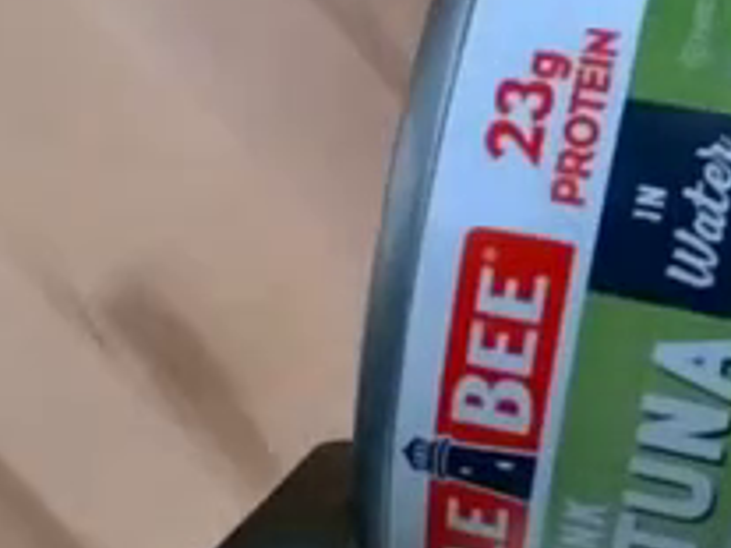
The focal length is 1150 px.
Question: Say the depth of the spot at pixel (450, 528). In mm, please.
Answer: 86 millimetres

Question: Guess how far the spot at pixel (203, 125) is from the lens. In mm, please.
Answer: 239 millimetres

Question: I'd like to know which is nearer the camera: the spot at pixel (323, 256) or the spot at pixel (464, 312).
Answer: the spot at pixel (464, 312)

